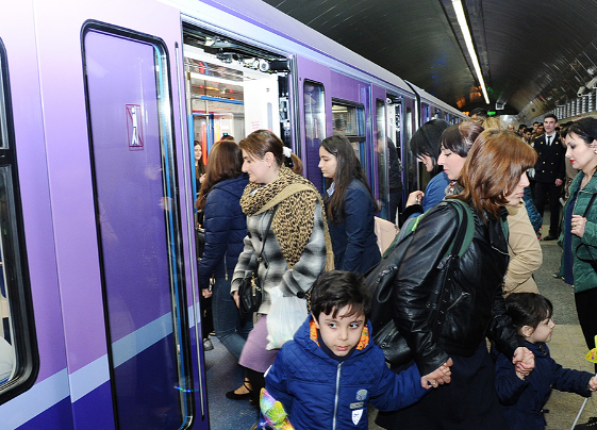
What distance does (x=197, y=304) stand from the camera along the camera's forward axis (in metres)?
2.91

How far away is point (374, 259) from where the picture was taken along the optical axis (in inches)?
181

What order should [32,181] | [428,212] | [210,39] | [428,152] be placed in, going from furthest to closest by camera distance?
[428,152] → [210,39] → [428,212] → [32,181]

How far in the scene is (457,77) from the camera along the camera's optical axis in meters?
32.5

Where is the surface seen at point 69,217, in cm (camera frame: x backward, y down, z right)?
(-208, 1, -71)

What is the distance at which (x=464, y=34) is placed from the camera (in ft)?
63.8

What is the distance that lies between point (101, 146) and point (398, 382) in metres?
1.39

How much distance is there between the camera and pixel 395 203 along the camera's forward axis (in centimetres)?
868

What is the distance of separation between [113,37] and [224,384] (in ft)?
10.8

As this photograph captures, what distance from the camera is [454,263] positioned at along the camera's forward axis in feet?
8.41

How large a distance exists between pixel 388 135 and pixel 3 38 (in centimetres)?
715

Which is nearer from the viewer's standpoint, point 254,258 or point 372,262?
point 254,258

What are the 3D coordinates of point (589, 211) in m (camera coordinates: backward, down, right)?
(-3.86, -0.02, 1.64)

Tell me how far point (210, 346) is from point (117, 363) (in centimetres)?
378

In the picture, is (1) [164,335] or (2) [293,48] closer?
(1) [164,335]

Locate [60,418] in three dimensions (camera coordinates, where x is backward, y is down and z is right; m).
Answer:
(-2.06, 0.63, -0.74)

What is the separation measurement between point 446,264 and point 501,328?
0.61 m

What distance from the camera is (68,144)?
2.10 meters

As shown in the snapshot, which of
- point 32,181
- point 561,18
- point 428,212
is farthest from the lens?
point 561,18

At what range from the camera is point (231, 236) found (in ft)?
14.2

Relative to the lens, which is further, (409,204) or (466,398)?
(409,204)

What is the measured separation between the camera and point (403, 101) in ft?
32.3

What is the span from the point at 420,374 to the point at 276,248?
1244mm
